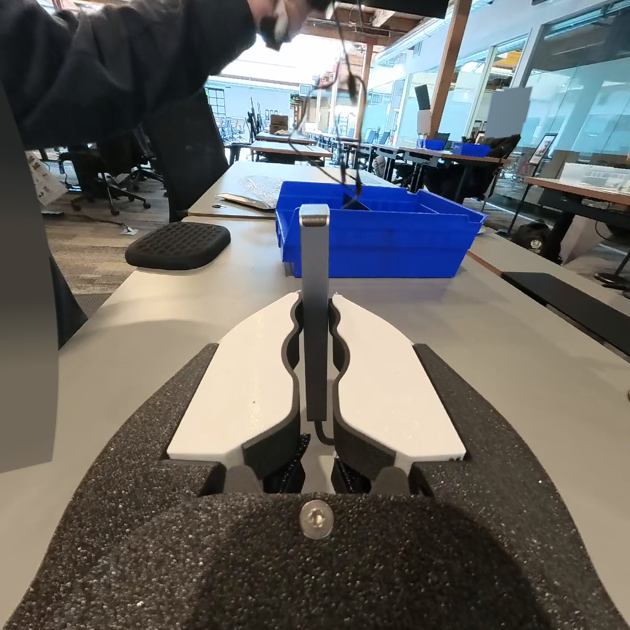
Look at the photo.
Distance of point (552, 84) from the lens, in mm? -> approx. 4129 millimetres
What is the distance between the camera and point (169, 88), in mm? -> approx. 363 millimetres
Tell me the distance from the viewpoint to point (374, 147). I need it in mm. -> approx. 4769 millimetres
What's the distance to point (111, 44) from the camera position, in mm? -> approx. 315 millimetres
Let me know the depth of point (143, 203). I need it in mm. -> approx. 3265 millimetres
